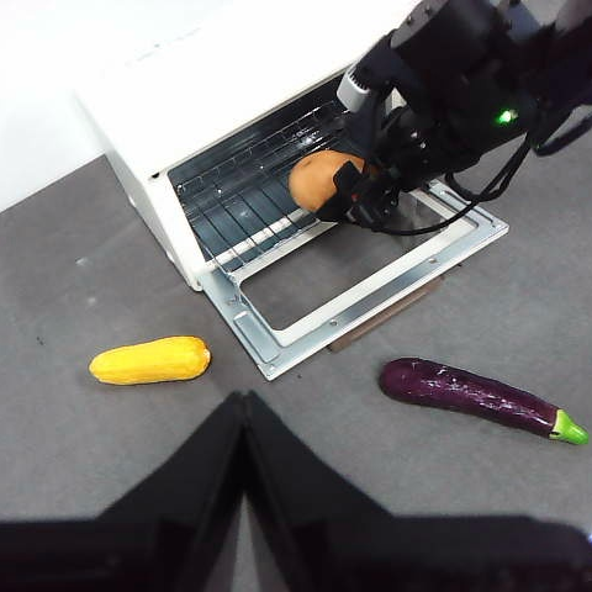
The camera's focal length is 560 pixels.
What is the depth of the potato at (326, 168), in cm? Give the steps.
True size ≈ 6.5 cm
Endpoints: (293, 198), (344, 153)
Size in the image = √((344 - 293)² + (198 - 153)²) = 68 px
Depth = focal length × true size / size in the image = 560 × 6.5 / 68 = 53.5 cm
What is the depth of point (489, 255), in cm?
60.0
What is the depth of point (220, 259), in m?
0.619
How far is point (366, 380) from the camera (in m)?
0.548
